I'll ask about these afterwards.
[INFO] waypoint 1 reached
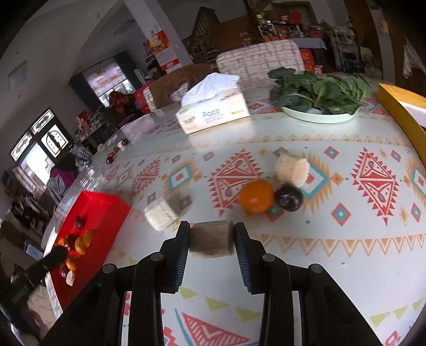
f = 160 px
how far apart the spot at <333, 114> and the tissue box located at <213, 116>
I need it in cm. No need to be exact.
22 centimeters
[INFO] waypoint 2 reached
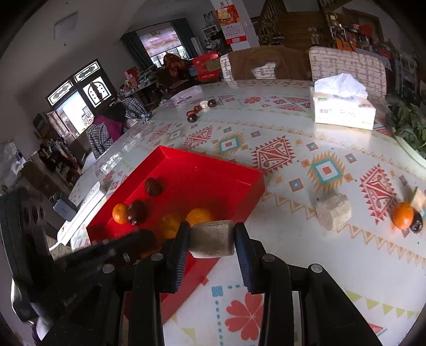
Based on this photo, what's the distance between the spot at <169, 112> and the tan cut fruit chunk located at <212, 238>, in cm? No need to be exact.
61 centimeters
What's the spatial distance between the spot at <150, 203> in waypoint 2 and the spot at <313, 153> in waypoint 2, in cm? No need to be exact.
28 centimeters
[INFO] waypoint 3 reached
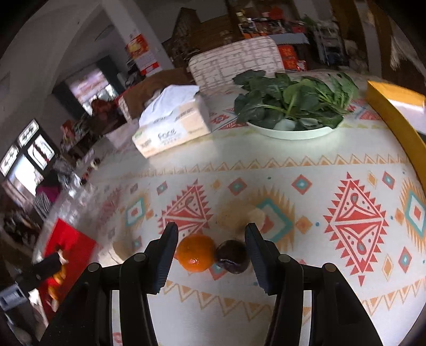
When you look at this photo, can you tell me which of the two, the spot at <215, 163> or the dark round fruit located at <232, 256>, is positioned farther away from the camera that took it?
the spot at <215, 163>
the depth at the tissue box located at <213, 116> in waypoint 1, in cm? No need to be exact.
30 centimeters
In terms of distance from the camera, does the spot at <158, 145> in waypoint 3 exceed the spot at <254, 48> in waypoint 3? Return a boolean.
false
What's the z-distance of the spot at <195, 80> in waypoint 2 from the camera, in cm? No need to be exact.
300 centimeters
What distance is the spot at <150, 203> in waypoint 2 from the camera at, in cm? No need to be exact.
27 centimeters
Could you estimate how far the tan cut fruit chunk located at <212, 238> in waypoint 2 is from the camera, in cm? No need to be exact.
11 centimeters
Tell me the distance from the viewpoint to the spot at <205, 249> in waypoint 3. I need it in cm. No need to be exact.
12 centimeters
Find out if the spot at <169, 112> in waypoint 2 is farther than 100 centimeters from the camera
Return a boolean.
false
